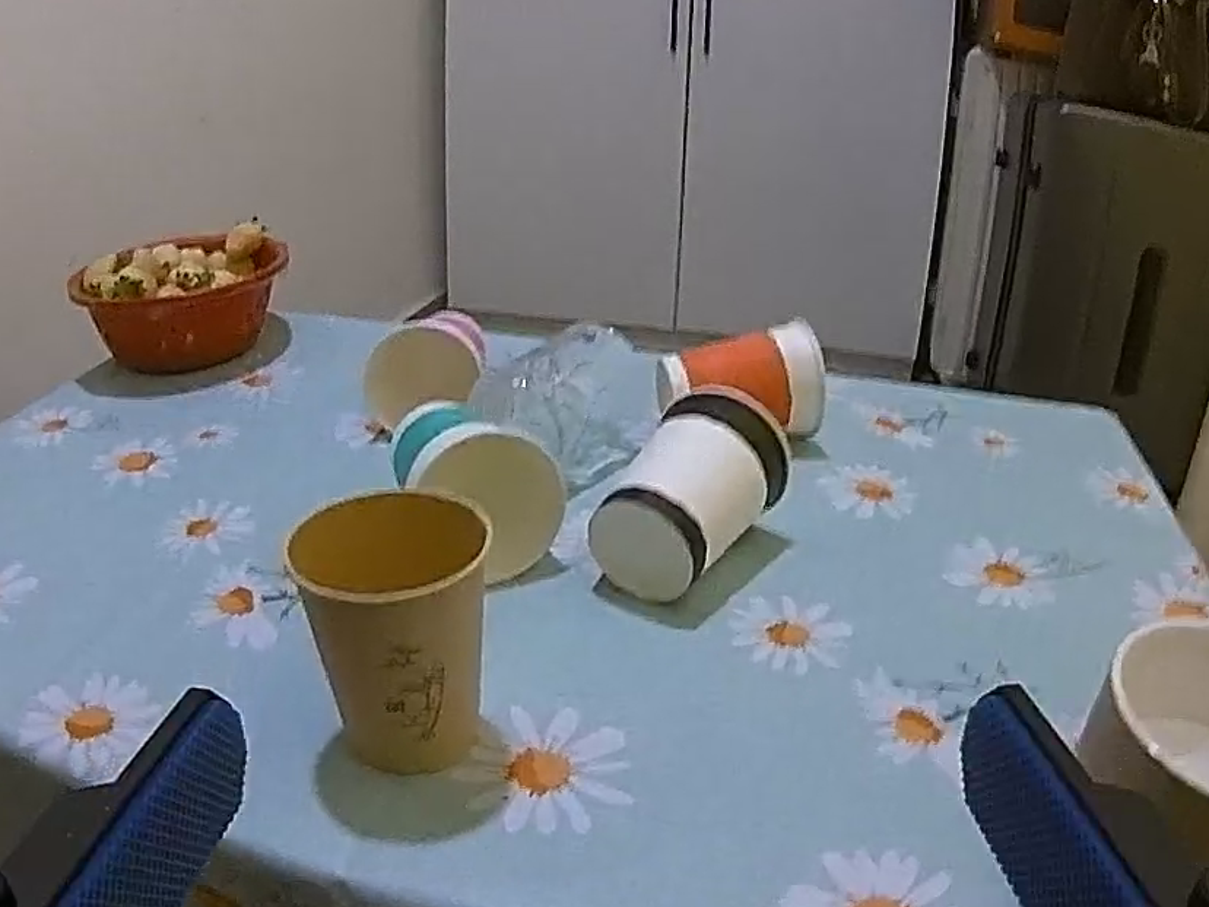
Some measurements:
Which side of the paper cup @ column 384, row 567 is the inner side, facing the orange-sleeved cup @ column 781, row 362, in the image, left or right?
right
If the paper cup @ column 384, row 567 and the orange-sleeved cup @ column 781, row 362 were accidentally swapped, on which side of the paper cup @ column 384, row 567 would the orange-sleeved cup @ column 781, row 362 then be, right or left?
left
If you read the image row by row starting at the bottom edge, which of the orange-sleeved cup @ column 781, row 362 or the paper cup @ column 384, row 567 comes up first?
the paper cup
